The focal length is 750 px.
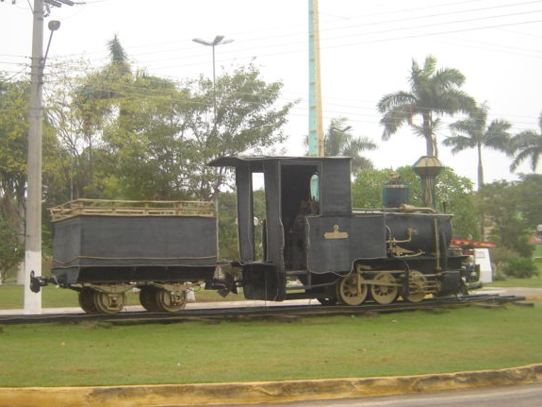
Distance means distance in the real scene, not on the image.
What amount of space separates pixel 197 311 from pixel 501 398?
320 inches

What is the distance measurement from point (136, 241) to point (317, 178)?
158 inches

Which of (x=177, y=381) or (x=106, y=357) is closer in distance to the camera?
(x=177, y=381)

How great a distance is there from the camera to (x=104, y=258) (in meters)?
13.0

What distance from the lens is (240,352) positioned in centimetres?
935

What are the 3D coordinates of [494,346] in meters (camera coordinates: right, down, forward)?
(2.93, 1.87, 9.84)

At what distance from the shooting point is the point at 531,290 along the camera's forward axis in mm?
26008

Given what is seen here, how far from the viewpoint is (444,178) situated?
131 feet

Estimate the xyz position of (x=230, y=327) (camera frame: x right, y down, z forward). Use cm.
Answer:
(-70, 212, 1279)

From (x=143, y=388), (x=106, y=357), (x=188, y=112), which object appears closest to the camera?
(x=143, y=388)

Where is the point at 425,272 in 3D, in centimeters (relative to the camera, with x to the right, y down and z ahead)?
(342, 152, 1657)

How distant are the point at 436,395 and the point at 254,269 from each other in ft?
26.3

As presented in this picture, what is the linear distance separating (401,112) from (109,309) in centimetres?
3732

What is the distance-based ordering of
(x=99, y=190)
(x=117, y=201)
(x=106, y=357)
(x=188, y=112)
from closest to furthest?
(x=106, y=357) → (x=117, y=201) → (x=188, y=112) → (x=99, y=190)

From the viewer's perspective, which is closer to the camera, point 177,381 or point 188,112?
point 177,381

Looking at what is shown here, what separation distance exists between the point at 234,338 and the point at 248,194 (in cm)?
501

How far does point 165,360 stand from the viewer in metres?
8.63

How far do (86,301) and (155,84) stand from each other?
84.3 feet

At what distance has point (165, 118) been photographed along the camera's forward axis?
84.8 ft

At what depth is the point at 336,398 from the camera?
711 centimetres

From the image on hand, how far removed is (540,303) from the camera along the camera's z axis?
59.9 feet

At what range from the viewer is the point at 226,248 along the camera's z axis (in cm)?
3107
